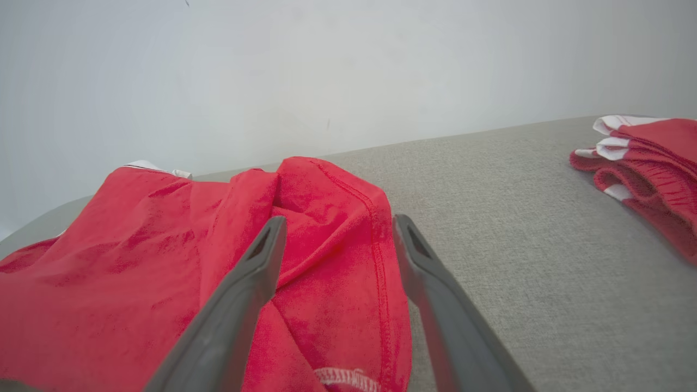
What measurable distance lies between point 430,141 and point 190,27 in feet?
1.529

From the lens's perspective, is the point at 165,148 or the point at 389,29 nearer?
the point at 389,29

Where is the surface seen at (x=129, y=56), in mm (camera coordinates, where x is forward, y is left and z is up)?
(487, 423, 306)

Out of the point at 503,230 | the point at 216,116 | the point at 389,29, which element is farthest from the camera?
the point at 216,116

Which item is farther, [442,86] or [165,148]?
[165,148]

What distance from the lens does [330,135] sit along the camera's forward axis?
55.1 centimetres

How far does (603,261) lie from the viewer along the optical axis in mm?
163

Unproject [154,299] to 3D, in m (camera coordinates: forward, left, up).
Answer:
(0.192, 0.145, -0.062)

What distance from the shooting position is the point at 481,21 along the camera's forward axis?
427mm

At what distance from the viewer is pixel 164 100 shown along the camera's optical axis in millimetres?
532

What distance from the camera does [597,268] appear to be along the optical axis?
0.160 m

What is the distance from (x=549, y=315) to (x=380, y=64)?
0.469 m

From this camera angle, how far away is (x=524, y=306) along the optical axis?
0.150 meters

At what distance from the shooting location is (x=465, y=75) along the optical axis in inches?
18.66

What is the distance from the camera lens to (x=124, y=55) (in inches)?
19.15

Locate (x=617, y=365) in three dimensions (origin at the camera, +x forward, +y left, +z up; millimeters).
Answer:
(120, -129, -72)

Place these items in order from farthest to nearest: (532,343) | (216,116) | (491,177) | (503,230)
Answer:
(216,116)
(491,177)
(503,230)
(532,343)

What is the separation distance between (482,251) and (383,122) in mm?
405

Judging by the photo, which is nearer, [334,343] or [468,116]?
[334,343]

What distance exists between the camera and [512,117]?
506mm

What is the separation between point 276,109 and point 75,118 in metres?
0.468

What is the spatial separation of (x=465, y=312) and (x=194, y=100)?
24.79 inches

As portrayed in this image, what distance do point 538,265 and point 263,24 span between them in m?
0.532
